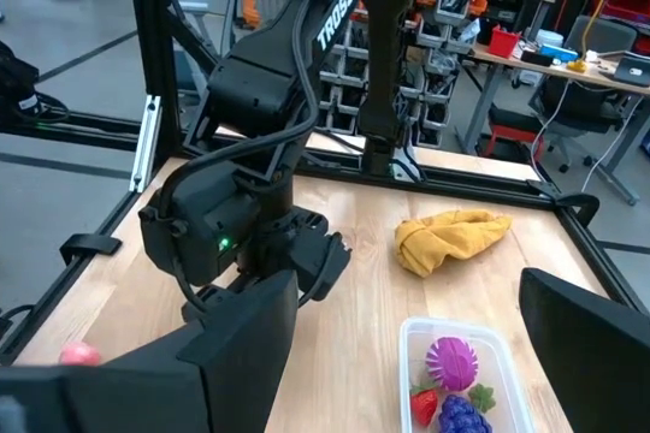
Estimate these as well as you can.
Along the approach axis only, how far from the fingertips to the pink ball seen at (81, 354)? Measure in meters. Return JSON.
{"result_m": 0.188}
How far ahead along the tool axis is the strawberry seen at (423, 391) from the TCP? Measure in meters. Return JSON.
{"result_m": 0.213}
Calculate the end-effector-frame translation, excluding approach, that aligns the gripper with the strawberry seen at (423, 391). Measure in meters. Return JSON. Positive means left and up.
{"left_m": -0.044, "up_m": -0.248}
